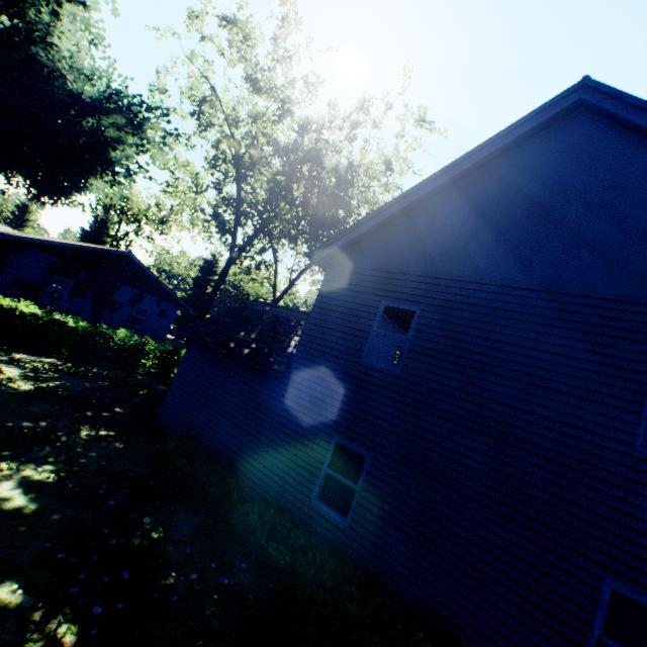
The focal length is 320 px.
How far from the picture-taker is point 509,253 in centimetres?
691

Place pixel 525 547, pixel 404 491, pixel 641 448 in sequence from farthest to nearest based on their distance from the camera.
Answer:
pixel 404 491
pixel 525 547
pixel 641 448

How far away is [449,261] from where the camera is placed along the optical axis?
24.8 ft

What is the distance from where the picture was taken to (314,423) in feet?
26.7

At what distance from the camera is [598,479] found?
5.10 meters

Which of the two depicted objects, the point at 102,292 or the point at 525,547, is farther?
the point at 102,292

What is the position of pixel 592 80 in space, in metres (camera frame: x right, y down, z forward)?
(5.41, -4.88, 6.49)

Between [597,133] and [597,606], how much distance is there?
8449 mm

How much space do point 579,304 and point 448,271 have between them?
2544mm

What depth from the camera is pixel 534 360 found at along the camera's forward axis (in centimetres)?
606

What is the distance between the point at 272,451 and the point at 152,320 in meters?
20.1

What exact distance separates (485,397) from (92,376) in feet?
51.1

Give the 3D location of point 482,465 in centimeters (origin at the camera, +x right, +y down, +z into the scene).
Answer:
(294, 262, 598)

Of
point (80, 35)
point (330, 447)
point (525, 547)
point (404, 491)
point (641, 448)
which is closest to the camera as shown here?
point (641, 448)

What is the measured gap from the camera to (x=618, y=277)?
227 inches

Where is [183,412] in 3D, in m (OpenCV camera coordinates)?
(-4.75, 3.04, 10.98)

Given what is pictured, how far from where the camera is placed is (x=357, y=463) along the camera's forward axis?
7.71m

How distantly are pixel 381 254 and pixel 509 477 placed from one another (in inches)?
225

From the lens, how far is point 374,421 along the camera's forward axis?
7.34 metres

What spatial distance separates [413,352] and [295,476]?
4.20m

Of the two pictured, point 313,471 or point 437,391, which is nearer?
point 437,391

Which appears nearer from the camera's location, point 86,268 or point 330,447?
point 330,447

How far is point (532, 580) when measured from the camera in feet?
16.9
